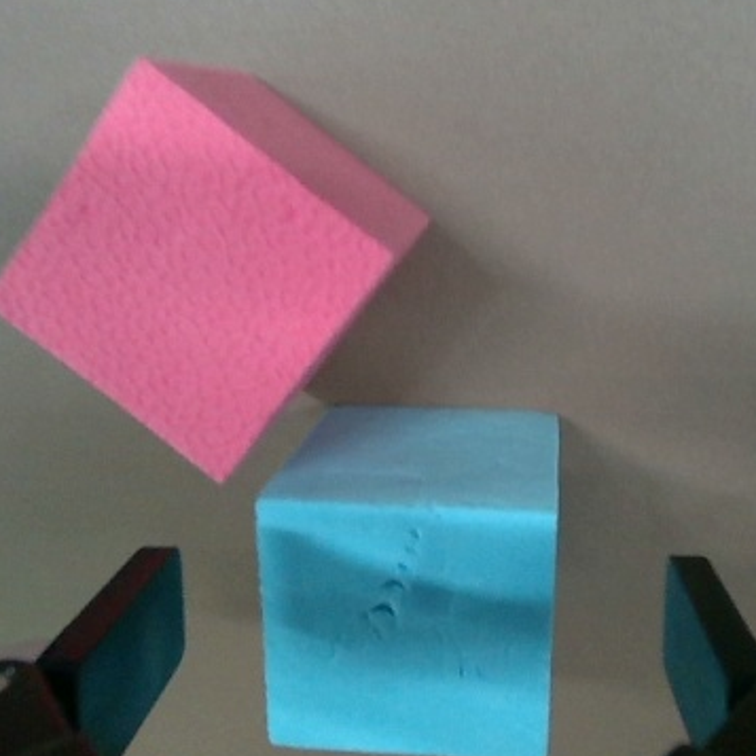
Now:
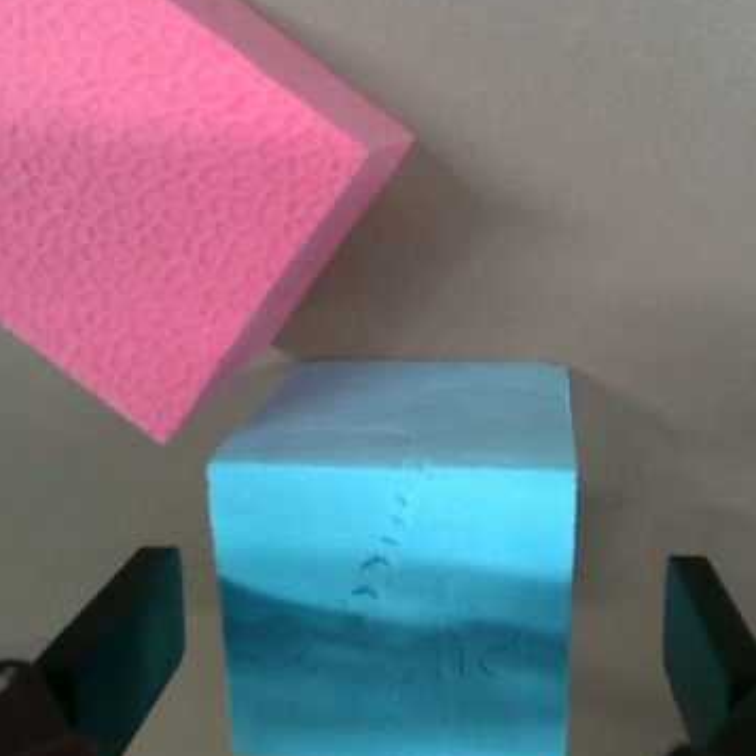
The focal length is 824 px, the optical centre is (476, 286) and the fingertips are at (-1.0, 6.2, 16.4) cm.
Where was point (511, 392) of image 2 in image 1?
[508, 440]
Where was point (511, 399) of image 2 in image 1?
[508, 446]
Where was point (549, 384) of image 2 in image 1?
[541, 433]
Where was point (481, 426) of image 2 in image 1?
[481, 472]
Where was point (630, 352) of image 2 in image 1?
[615, 401]
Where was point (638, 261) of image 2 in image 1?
[622, 324]
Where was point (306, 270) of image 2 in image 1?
[338, 339]
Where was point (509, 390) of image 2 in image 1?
[506, 438]
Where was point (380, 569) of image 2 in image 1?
[395, 590]
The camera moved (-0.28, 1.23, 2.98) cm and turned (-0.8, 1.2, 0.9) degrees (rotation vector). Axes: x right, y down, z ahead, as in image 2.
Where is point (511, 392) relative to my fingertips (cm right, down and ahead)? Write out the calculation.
Match in image 1: (508, 440)
Lens distortion: small
With the camera's turn undone = (508, 440) rotated by (0.8, -1.2, -0.9) degrees = (493, 428)
Disparity in y = 428 - 392 = 36 px
Pixels from centre = 428 - 286 = 142 px
Depth = (focal length * move down - pixels from centre * move ahead) / disparity = (824 * 1.23 - 142 * 2.98) / 36 = (1013.52 - 423.16) / 36 = 590.36 / 36 = 16.4 cm
Right of the camera = (x - centre x) * depth / focal length = (511 - 476) * 16.4 / 824 = 0.7 cm
Down from the camera = (y - centre y) * depth / focal length = (392 - 286) * 16.4 / 824 = 2.1 cm
From the fingertips = (right, down, depth) - fingertips = (0.7, 2.1, 16.4) - (-1.0, 6.2, 16.4) = (1.7, -4.1, 0.0) cm
Between the fingers? no
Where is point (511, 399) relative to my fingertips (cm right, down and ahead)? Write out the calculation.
Match in image 1: (508, 446)
Lens distortion: small
With the camera's turn undone = (508, 446) rotated by (0.8, -1.2, -0.9) degrees = (493, 434)
Disparity in y = 434 - 399 = 35 px
Pixels from centre = 434 - 286 = 148 px
Depth = (focal length * move down - pixels from centre * move ahead) / disparity = (824 * 1.23 - 148 * 2.98) / 35 = (1013.52 - 441.04) / 35 = 572.48 / 35 = 16.4 cm
Right of the camera = (x - centre x) * depth / focal length = (511 - 476) * 16.4 / 824 = 0.7 cm
Down from the camera = (y - centre y) * depth / focal length = (399 - 286) * 16.4 / 824 = 2.2 cm
From the fingertips = (right, down, depth) - fingertips = (0.7, 2.2, 16.4) - (-1.0, 6.2, 16.4) = (1.7, -4.0, 0.0) cm
Between the fingers? no
